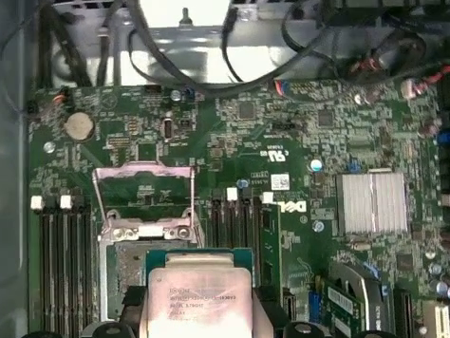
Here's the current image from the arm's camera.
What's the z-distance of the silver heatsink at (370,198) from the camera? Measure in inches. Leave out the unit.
10.3
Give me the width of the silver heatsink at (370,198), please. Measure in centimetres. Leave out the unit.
4.5
